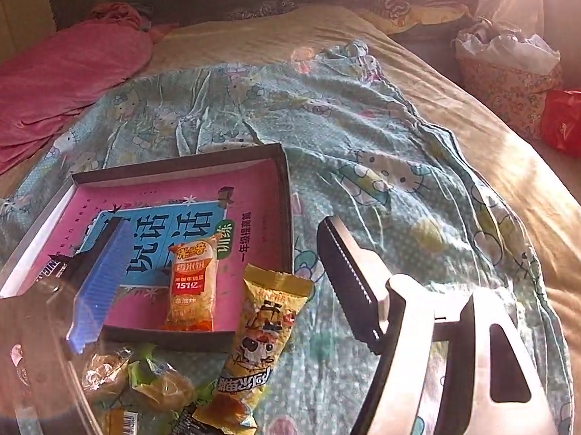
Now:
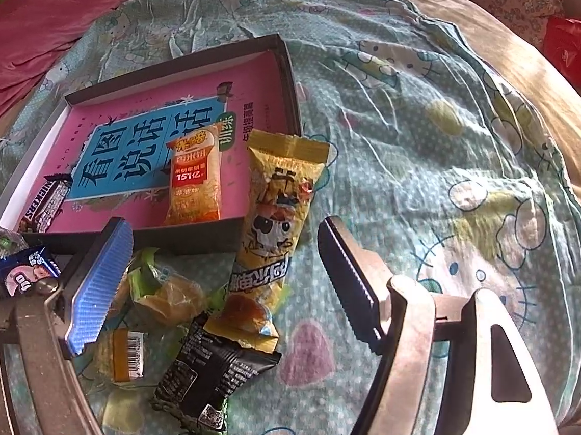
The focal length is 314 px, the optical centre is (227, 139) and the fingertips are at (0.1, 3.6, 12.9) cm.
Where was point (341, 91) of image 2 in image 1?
[335, 206]
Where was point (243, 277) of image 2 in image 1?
[229, 382]
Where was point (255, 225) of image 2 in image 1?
[243, 344]
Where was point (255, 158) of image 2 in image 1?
[247, 290]
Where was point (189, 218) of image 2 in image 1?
[186, 324]
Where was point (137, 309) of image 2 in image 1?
[133, 392]
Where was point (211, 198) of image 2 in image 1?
[206, 310]
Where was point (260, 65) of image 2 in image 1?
[261, 172]
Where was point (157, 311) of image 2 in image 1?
[151, 397]
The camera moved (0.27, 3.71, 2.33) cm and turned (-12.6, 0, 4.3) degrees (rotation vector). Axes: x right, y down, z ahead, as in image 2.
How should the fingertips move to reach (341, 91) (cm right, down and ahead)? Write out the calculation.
Match in image 1: (335, 206)
Lens distortion: too large to triangulate
Estimated depth: about 26.9 cm
Right of the camera: about 10.3 cm
Down from the camera: about -4.3 cm
From the fingertips = (right, down, depth) - fingertips = (10.3, -4.3, 26.9) - (0.1, 3.6, 12.9) = (10.2, -7.9, 14.0) cm
Is that point where the fingertips would close? no
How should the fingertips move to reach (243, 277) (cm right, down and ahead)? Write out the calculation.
Match in image 1: (229, 382)
Lens distortion: too large to triangulate
Estimated depth: about 14.2 cm
Right of the camera: about 0.8 cm
Down from the camera: about 6.8 cm
From the fingertips = (right, down, depth) - fingertips = (0.8, 6.8, 14.2) - (0.1, 3.6, 12.9) = (0.7, 3.2, 1.3) cm
Is that point where the fingertips would close? no
